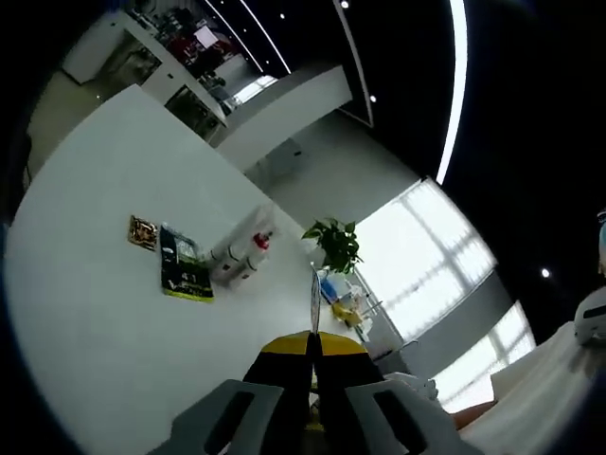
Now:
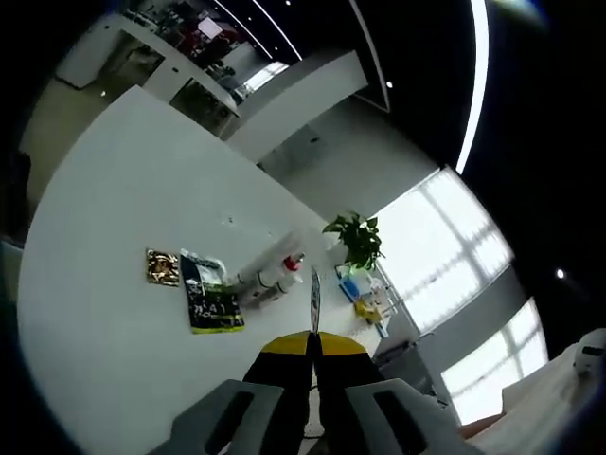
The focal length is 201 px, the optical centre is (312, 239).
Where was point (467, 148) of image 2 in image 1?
[447, 155]
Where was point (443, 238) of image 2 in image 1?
[424, 247]
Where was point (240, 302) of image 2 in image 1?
[211, 276]
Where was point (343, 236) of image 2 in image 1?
[321, 241]
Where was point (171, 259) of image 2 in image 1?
[153, 228]
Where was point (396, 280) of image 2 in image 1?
[376, 288]
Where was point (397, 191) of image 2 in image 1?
[378, 202]
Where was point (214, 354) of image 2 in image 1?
[180, 315]
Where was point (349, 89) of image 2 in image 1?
[335, 103]
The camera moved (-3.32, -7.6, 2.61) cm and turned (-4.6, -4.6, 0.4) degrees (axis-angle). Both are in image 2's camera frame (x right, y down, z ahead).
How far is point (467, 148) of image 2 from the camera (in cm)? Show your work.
Same point in image 1: (447, 155)
Lens distortion: too large to triangulate
Depth by eye ~ 150.8 cm
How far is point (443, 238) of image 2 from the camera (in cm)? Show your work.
Same point in image 1: (424, 247)
Lens distortion: too large to triangulate
Depth by eye ~ 221.8 cm
